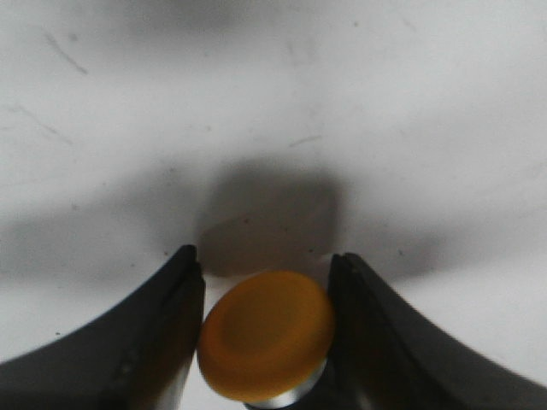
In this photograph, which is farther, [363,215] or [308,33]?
[363,215]

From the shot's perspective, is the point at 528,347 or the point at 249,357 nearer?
the point at 249,357

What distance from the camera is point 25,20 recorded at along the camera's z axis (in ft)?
0.316

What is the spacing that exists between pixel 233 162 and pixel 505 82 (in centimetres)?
8.1

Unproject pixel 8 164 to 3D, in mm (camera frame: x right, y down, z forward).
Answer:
(-67, -6, 107)

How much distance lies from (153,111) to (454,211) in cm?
9.6

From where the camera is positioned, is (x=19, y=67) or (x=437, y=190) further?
(x=437, y=190)

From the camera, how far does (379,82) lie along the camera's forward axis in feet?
0.377

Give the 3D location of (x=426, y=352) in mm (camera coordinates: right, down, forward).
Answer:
(26, 29, 73)

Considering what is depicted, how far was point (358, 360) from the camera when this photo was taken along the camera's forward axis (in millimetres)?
96

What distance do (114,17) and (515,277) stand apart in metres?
0.150

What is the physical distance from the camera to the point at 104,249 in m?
0.120

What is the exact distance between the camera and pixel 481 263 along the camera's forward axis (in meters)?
0.144

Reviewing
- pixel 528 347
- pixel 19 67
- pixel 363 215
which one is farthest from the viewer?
pixel 528 347

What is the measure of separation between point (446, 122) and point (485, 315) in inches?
3.01

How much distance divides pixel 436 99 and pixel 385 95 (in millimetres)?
15

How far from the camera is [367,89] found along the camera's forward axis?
115 millimetres

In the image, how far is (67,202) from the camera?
0.372 ft

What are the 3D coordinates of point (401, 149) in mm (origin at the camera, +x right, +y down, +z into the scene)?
(37, -11, 123)

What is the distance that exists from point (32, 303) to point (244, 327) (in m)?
0.064

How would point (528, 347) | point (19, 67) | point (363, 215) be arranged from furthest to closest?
point (528, 347) → point (363, 215) → point (19, 67)

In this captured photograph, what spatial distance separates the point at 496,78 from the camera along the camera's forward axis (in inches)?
4.72

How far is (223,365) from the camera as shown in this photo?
4.01 inches
